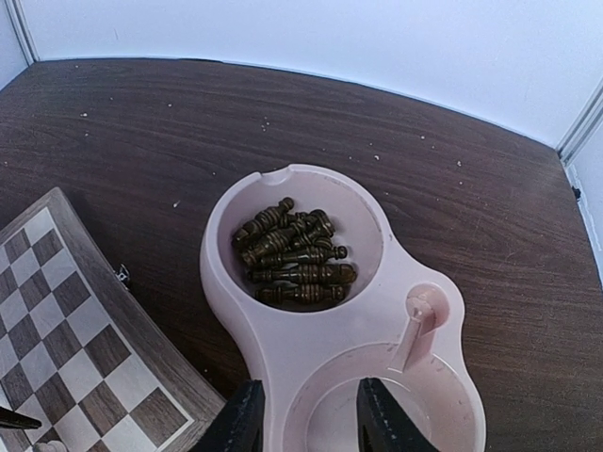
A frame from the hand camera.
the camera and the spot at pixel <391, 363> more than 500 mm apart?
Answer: no
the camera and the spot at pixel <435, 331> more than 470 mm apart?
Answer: no
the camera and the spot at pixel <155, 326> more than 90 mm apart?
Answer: yes
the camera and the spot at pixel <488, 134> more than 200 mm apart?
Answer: yes
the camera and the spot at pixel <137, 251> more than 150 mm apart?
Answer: yes
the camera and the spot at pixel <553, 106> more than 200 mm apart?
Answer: yes
